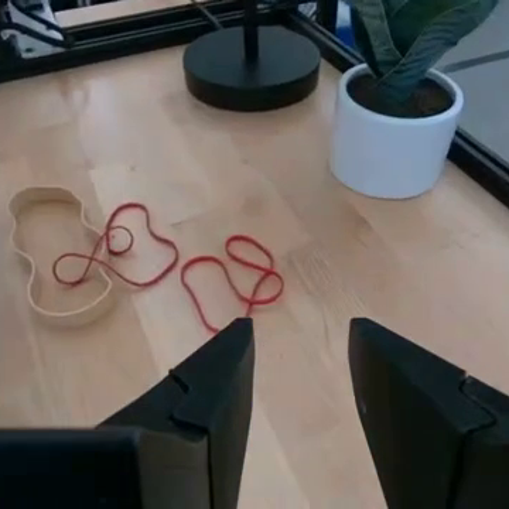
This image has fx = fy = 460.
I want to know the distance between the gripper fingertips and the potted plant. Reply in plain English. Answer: 29.7 centimeters from the fingertips.
